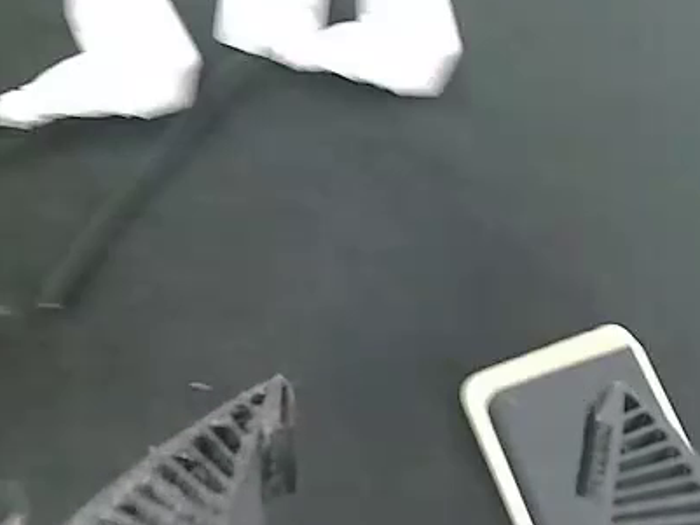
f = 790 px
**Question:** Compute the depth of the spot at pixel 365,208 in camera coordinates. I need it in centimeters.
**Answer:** about 28.0 cm

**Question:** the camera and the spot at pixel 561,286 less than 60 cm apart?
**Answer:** yes

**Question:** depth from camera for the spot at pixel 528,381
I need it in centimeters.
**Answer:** about 27.3 cm

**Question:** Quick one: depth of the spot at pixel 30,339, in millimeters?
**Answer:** about 233 mm

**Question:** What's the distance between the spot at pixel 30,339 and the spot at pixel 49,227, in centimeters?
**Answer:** about 3.5 cm

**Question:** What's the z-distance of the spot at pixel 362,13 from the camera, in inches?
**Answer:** about 12.1 in

